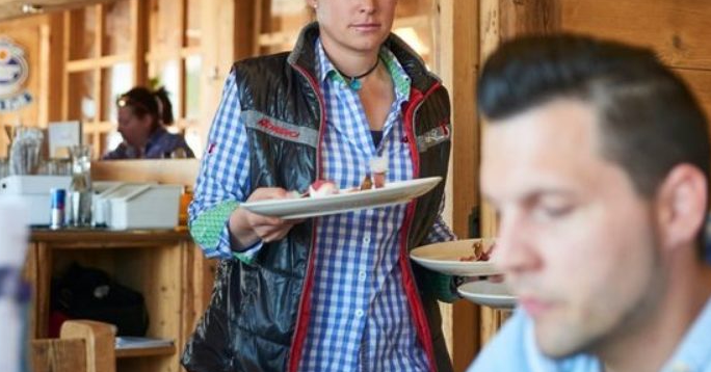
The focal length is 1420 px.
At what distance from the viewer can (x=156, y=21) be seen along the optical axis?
11.9 meters

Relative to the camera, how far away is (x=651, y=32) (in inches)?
157

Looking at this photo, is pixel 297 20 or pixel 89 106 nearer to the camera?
pixel 297 20

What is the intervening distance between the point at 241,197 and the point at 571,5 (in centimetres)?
150

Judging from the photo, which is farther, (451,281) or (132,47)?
(132,47)

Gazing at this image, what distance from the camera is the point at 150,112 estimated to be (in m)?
8.25

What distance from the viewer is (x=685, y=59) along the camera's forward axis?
4.06 m

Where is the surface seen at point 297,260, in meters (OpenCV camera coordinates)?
(-0.10, 0.14, 2.60)

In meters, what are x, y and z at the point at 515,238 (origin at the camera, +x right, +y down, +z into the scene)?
(0.15, 0.05, 1.32)

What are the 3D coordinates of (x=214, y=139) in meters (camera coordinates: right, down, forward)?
(-0.27, -0.09, 2.71)

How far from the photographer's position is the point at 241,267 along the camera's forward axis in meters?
2.68

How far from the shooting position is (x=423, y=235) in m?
2.81

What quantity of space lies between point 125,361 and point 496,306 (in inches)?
105

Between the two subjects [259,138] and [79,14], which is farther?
[79,14]

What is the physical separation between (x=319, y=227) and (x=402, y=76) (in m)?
0.36

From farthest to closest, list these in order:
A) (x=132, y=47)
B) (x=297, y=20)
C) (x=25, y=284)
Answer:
(x=132, y=47) → (x=297, y=20) → (x=25, y=284)

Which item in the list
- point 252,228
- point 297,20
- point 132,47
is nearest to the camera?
point 252,228

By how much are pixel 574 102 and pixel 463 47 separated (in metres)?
2.47

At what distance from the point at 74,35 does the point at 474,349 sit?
9.91 meters

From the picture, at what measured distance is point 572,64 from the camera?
53.3 inches

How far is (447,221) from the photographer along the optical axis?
3736 mm

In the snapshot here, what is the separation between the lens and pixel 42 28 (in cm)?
1357

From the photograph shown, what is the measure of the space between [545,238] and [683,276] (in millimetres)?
176
